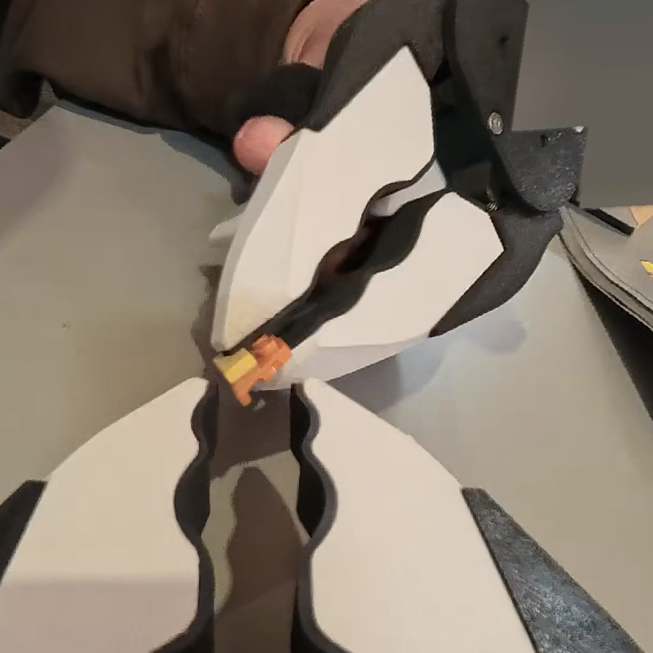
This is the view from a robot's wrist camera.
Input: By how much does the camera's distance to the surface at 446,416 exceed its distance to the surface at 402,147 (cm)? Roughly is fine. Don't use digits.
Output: seven centimetres
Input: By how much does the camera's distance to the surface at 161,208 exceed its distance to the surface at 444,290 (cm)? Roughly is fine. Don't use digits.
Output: eleven centimetres
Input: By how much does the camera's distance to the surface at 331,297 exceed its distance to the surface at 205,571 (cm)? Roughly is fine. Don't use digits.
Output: nine centimetres
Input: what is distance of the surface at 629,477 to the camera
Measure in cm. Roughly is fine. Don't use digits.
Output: twenty-four centimetres
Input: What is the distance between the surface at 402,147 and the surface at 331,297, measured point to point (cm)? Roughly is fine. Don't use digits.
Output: four centimetres
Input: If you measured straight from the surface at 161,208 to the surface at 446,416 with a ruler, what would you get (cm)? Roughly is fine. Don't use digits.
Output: sixteen centimetres
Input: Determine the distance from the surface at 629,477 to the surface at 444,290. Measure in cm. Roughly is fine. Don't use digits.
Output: thirteen centimetres
